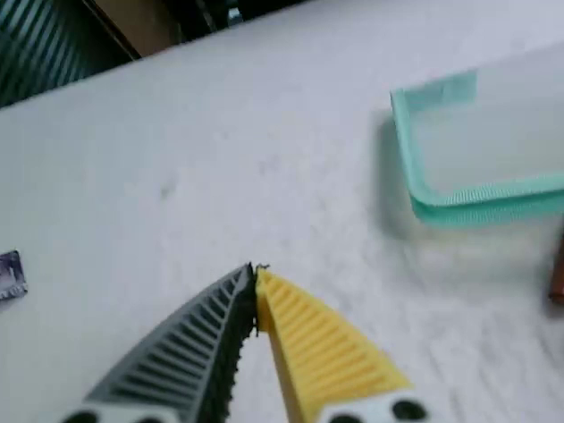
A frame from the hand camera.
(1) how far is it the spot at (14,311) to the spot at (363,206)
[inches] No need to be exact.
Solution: It's about 11 in.
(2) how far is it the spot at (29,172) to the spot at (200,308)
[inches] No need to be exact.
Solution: It's about 16 in.
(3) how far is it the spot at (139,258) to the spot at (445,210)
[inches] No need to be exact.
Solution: It's about 9 in.
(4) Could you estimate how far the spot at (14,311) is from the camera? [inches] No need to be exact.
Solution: Depth: 13 in.
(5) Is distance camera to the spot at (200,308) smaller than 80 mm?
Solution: no
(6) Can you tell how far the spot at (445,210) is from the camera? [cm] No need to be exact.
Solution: 22 cm from the camera.
